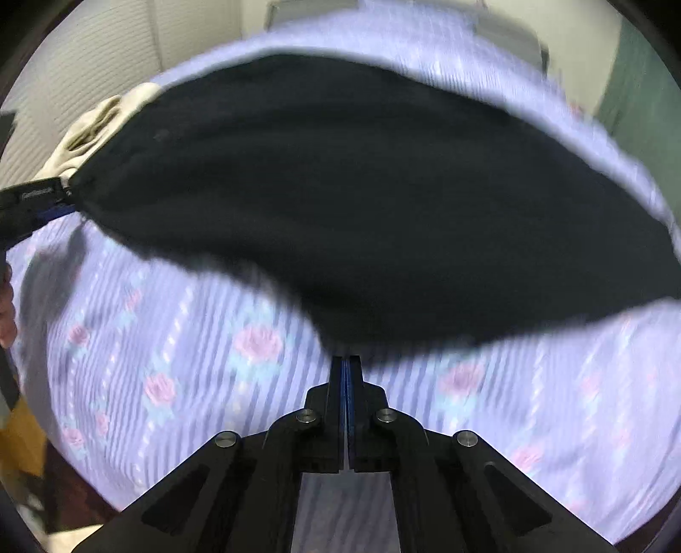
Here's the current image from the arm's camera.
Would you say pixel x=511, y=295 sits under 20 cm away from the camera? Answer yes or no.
yes
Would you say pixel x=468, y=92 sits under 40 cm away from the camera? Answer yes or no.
yes
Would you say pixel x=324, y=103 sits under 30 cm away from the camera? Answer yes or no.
yes
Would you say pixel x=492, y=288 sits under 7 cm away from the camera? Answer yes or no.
no
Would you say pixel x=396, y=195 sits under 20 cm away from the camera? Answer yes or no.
yes
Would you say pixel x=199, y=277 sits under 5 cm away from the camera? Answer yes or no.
no
